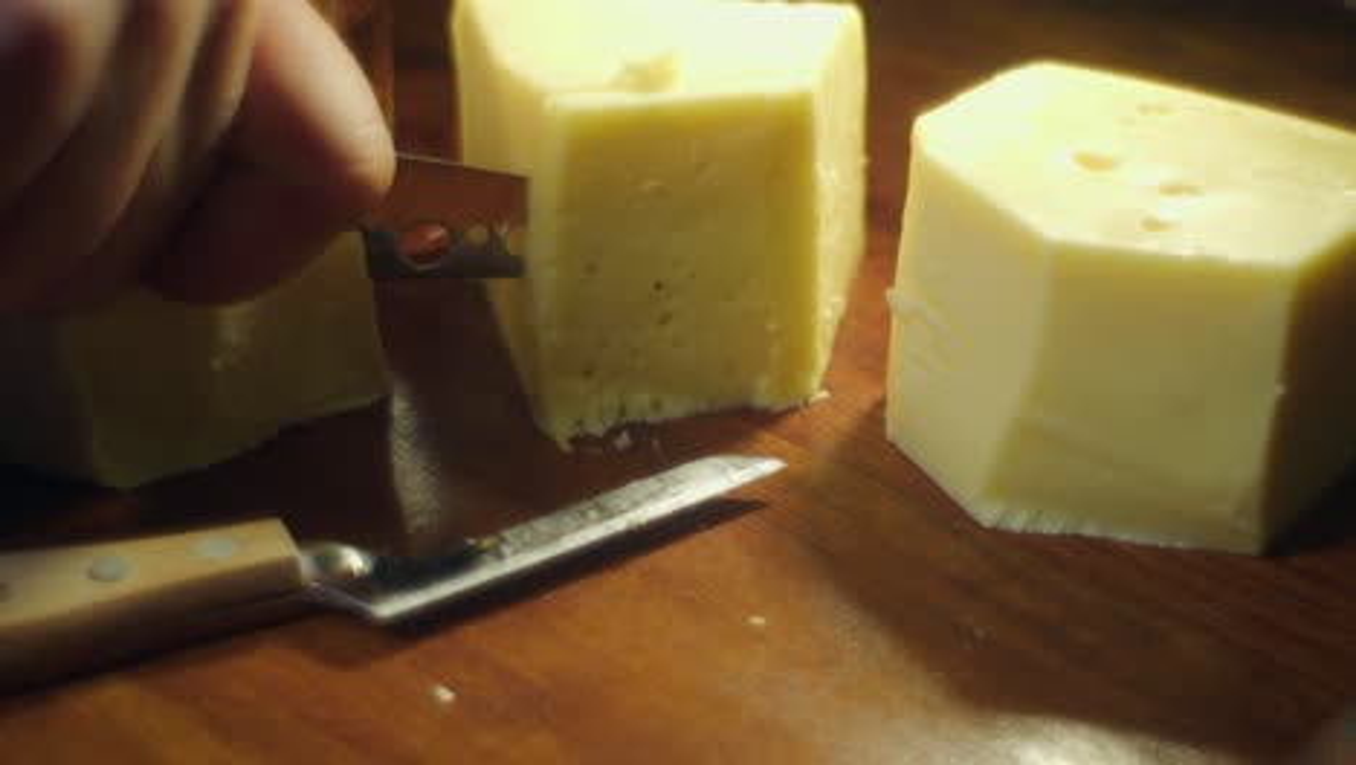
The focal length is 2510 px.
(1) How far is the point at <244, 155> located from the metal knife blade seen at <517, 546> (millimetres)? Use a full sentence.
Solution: Taking depth into account, the point at <244, 155> and the metal knife blade seen at <517, 546> are 75 millimetres apart.
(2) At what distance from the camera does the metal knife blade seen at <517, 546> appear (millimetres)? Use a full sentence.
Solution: The metal knife blade seen at <517, 546> appears at a camera distance of 399 millimetres.
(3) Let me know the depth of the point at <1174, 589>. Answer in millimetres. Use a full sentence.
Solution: The z-distance from the camera to the point at <1174, 589> is 406 millimetres.
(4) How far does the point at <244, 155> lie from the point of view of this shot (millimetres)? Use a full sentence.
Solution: From the lens, the point at <244, 155> is about 379 millimetres away.
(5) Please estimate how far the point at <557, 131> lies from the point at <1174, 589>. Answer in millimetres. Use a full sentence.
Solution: The straight-line distance between the point at <557, 131> and the point at <1174, 589> is 126 millimetres.
